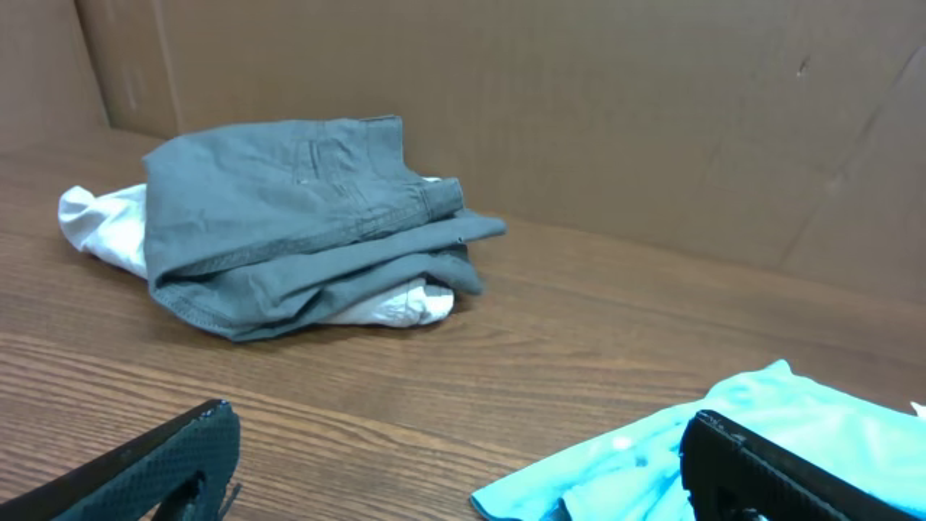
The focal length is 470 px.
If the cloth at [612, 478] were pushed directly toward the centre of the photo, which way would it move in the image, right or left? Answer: left
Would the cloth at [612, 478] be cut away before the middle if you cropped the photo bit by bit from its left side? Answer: no
